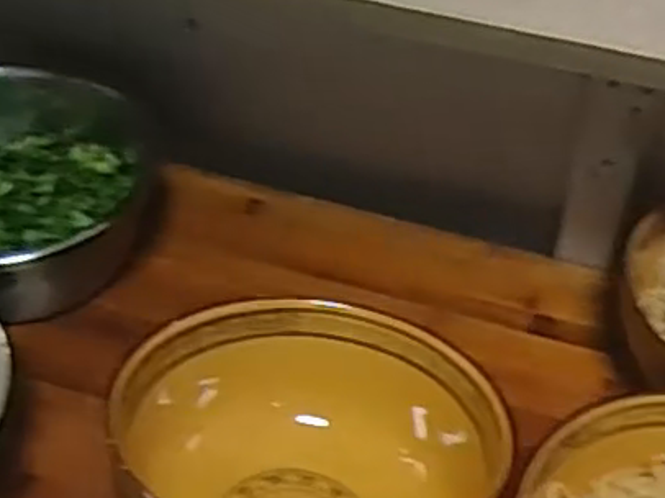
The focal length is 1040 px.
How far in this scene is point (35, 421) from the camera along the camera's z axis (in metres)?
0.666

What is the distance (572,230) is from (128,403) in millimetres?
381

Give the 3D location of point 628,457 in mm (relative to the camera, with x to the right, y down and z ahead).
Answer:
(164, 115, 565)

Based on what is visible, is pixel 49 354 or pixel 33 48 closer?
pixel 49 354

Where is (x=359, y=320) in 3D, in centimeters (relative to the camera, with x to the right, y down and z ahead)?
(1.6, 4.1, 60.1)

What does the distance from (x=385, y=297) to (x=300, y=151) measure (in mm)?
137

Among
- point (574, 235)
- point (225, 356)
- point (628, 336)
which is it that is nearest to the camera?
point (225, 356)

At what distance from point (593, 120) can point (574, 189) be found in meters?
0.056

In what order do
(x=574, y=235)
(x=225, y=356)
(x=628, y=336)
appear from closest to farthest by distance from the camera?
(x=225, y=356)
(x=628, y=336)
(x=574, y=235)

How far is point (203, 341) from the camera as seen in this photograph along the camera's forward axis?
56.5 centimetres

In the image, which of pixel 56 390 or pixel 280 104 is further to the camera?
pixel 280 104

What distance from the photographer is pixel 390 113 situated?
78.9 centimetres

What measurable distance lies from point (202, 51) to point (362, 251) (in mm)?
193

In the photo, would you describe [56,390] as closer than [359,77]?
Yes

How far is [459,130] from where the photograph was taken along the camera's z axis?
2.539 feet

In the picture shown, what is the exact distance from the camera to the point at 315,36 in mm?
784

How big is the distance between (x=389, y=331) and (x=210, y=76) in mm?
296

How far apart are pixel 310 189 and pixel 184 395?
0.319 meters

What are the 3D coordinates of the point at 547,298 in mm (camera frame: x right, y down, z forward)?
(158, 37, 757)

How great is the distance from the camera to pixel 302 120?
81.0cm

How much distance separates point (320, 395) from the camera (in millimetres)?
589

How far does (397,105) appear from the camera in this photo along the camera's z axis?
78.6cm

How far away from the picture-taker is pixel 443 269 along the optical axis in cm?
79.1
